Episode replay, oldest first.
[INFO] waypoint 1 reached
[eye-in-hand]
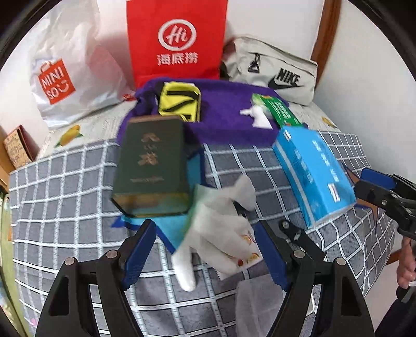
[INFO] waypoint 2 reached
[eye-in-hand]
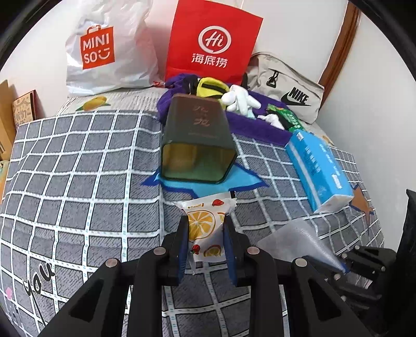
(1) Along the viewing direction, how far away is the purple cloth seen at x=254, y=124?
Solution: 26.7 cm
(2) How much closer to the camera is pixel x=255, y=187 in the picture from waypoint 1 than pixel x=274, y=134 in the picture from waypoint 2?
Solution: 6.4 cm
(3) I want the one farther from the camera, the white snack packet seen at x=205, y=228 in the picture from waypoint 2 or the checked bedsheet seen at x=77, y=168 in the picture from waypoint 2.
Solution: the checked bedsheet
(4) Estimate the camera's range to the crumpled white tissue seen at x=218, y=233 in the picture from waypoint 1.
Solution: 14.7 cm
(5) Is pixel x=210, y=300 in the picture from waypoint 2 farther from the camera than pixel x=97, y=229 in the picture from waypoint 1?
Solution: no
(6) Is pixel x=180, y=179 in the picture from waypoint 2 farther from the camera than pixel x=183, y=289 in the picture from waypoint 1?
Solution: yes
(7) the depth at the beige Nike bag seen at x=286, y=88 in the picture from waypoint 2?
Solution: 39.5 cm
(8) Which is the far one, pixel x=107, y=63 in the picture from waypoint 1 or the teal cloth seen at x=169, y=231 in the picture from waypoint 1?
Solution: pixel x=107, y=63 in the picture from waypoint 1
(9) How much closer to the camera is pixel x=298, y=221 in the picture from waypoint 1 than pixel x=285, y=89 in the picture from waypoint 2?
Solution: 20.0 cm
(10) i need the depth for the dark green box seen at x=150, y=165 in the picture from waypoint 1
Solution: 15.0 cm
